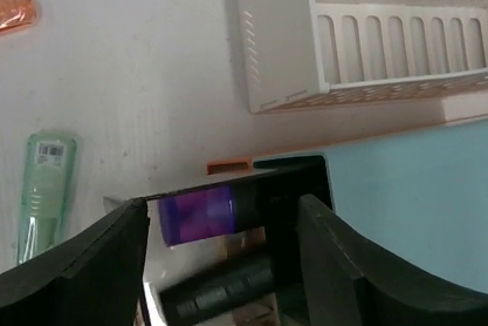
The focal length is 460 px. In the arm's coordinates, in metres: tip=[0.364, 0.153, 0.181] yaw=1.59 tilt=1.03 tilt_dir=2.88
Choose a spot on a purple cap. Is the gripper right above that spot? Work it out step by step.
Purple cap: at (217, 221)
Where the gripper would land: (125, 202)
Offset right in the image ≈ 0.016 m
Offset up in the image ≈ -0.006 m
Image right, in the arm's axes = (cos(yaw), sin(yaw)) = (cos(1.59), sin(1.59)) = (-0.019, 1.000)
Image up, in the arm's axes = (-sin(yaw), cos(yaw)) = (-1.000, -0.019)
Move = offset right × image right + offset up × image up = 0.016 × (-0.019, 1.000) + (-0.006) × (-1.000, -0.019) = (0.006, 0.016) m
Goal = tip + move = (0.364, 0.153) + (0.006, 0.016) = (0.370, 0.169) m
Distance to move = √(0.006² + 0.016²) = 0.017 m
Lined up (within 0.02 m)? 0.017 < 0.02, so yes
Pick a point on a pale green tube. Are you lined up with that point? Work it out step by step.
Pale green tube: at (50, 151)
Where the gripper would land: (125, 202)
Offset right in the image ≈ -0.045 m
Offset up in the image ≈ 0.030 m
Image right, in the arm's axes = (cos(yaw), sin(yaw)) = (cos(1.59), sin(1.59)) = (-0.019, 1.000)
Image up, in the arm's axes = (-sin(yaw), cos(yaw)) = (-1.000, -0.019)
Move = offset right × image right + offset up × image up = -0.045 × (-0.019, 1.000) + 0.030 × (-1.000, -0.019) = (-0.029, -0.046) m
Goal = tip + move = (0.364, 0.153) + (-0.029, -0.046) = (0.335, 0.107) m
Distance to move = √((-0.029)² + (-0.046)²) = 0.054 m
Lined up (within 0.02 m)? 0.054 ≥ 0.02, so no
